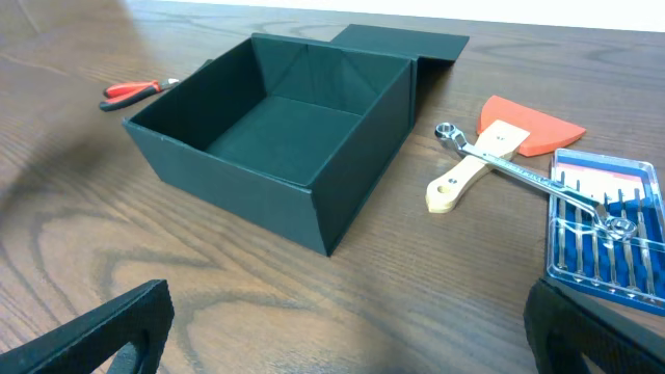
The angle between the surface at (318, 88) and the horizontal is 89°.
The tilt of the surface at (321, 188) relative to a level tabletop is 88°.
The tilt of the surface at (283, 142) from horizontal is 2°.
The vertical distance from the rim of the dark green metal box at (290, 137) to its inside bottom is 7.8 cm.
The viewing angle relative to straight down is 44°.
